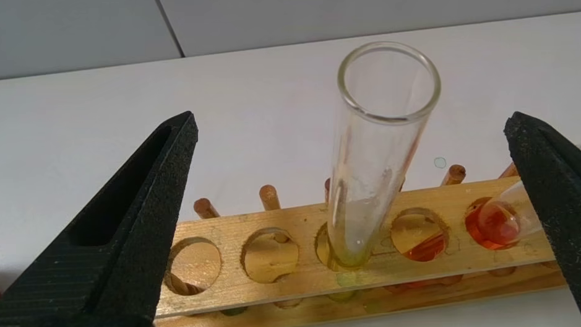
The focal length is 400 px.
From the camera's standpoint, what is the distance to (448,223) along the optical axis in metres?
0.16

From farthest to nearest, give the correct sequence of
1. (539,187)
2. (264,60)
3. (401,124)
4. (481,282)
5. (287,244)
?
(264,60) > (481,282) > (287,244) > (539,187) > (401,124)

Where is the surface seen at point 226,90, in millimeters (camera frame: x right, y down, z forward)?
(-50, -59, 320)

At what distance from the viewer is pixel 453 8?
1.027 feet

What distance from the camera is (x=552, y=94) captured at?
11.22 inches

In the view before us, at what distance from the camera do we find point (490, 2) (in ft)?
1.02

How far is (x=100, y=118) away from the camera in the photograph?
1.045 ft

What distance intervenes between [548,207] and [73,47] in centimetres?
34.5

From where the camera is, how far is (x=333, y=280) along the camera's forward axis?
0.15 m

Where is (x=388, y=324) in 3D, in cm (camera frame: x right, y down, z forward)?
(5.5, 8.9, 22.4)

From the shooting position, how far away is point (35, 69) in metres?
0.34

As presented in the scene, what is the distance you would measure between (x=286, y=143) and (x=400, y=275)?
15.7 cm

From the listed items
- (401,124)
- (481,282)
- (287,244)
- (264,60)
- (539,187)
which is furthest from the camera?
(264,60)

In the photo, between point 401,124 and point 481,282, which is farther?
point 481,282

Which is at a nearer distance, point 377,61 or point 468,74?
point 377,61

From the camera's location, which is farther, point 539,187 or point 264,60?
point 264,60

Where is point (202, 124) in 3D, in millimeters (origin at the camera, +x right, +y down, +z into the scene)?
(-66, -30, 305)

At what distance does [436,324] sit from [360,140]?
188 mm

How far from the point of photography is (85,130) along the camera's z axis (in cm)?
31.4

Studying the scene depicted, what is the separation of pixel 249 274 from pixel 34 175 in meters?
0.22

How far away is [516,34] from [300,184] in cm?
22.6

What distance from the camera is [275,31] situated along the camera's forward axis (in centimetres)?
32.3

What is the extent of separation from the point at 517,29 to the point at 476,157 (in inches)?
5.51
